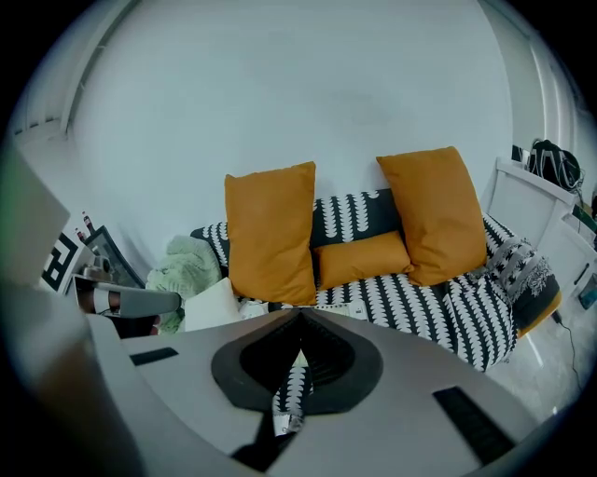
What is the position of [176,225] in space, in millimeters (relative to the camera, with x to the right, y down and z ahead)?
(-829, -94, 751)

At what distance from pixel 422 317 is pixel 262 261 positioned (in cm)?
54.7

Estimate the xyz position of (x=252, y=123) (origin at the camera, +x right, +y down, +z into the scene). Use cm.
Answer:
(-19.5, -46.3, 44.6)

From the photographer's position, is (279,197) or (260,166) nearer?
(279,197)

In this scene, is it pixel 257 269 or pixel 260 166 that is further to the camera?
pixel 260 166

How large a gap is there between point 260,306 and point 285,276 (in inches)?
6.08

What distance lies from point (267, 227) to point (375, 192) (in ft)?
1.519

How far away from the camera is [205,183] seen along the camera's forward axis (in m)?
0.594

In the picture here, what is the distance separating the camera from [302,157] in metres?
0.517

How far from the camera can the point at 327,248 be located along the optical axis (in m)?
0.567

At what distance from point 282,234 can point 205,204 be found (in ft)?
1.718

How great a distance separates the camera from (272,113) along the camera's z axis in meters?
0.424

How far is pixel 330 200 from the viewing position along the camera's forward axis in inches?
22.51

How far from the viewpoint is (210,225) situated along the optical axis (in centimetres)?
70.9

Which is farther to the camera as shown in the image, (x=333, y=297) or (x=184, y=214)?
(x=184, y=214)

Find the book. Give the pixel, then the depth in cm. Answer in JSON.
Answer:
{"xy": [354, 309], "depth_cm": 36.7}

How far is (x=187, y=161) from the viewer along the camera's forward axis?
0.530m

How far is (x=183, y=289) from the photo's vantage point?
1.573ft
